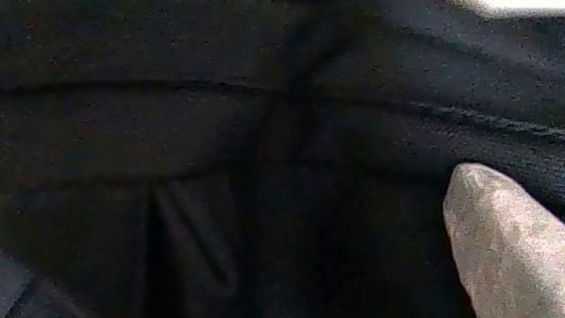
The soft black fabric bag seen at (224, 152) appears at a camera distance of 10.2 cm.
Taking depth into account, the spot at (411, 169) and the soft black fabric bag seen at (224, 152) are 3.2 cm apart.
The depth of the spot at (448, 90) is 11.3 cm.
From where the picture was taken, the spot at (300, 164) is about 10.6 cm away.
The real-world distance between the spot at (319, 169) and the spot at (448, 90) is approximately 2.6 cm.
